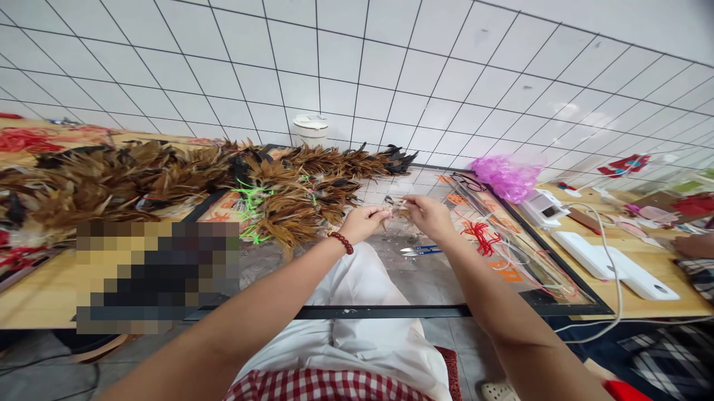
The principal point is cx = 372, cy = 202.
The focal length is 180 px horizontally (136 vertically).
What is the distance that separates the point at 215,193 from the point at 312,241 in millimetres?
273

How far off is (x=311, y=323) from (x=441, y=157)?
0.824 m

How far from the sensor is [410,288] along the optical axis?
42.46 inches

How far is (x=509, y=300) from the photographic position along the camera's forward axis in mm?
247

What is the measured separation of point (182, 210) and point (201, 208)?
0.124 ft

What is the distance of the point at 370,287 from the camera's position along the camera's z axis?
390mm

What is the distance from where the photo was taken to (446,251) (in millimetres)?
300

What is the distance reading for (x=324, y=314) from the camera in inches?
9.80

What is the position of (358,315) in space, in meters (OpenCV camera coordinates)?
(-0.020, 0.219, 0.258)

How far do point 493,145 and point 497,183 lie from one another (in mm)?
190

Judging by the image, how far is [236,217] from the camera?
360 millimetres

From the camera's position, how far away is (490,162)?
66.7 cm

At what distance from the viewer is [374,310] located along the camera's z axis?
0.261 meters

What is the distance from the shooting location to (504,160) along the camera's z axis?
0.661 metres

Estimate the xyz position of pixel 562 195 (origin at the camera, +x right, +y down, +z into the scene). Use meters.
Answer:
(0.831, -0.041, 0.766)

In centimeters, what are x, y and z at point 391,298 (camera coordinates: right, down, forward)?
(4.3, 27.6, 38.3)

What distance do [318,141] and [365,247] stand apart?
413 millimetres
